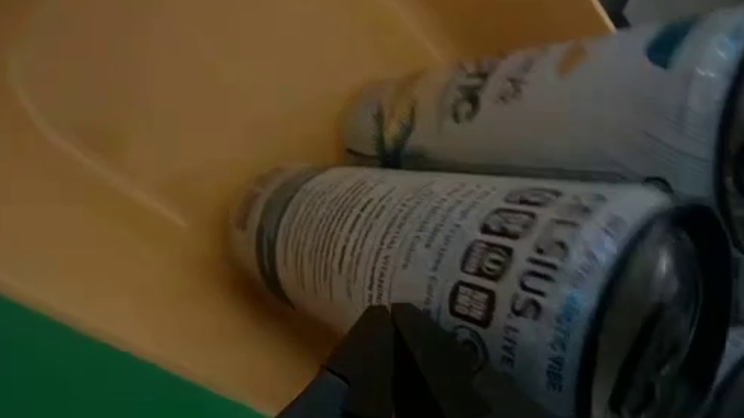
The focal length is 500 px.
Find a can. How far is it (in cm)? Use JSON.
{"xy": [553, 267], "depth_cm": 9.1}
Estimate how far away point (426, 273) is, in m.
0.110
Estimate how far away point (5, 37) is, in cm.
16.9
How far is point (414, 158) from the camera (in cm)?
17.9
